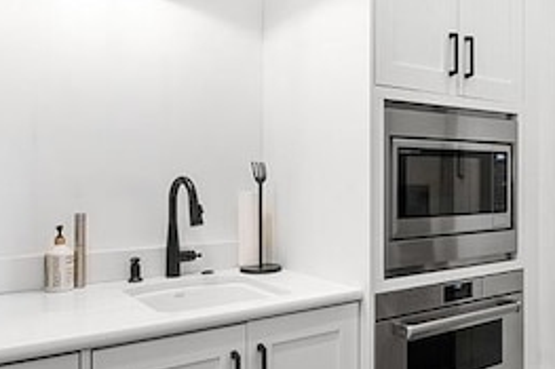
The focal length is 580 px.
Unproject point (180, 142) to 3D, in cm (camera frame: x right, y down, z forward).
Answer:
(-35, -16, 227)

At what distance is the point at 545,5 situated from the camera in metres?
2.25

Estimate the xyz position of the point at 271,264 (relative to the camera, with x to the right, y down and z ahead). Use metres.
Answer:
(-0.01, 0.30, 2.30)

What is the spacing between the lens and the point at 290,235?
2.25 metres

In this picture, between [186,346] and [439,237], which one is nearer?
[186,346]

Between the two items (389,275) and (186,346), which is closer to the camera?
(186,346)

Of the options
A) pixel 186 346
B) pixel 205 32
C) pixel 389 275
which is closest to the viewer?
pixel 186 346

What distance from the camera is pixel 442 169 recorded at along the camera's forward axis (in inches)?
80.4

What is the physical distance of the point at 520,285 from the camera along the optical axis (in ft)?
7.42

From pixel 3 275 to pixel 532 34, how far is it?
83.0 inches

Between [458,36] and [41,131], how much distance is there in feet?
4.83

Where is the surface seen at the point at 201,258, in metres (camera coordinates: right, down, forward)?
(-0.27, 0.27, 2.30)

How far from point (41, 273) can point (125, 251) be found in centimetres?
27

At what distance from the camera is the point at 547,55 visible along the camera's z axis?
7.34 feet

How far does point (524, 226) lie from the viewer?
2259mm

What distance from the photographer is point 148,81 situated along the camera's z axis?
2198 millimetres

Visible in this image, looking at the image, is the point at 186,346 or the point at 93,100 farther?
the point at 93,100

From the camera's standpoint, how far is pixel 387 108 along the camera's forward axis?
1891 mm

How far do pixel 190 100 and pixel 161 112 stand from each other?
4.8 inches

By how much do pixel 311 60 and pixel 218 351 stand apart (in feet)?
3.49

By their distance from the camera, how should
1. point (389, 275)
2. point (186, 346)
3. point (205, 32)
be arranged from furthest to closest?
point (205, 32)
point (389, 275)
point (186, 346)

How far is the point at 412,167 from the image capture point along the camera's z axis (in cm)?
197

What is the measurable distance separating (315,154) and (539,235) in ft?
3.31
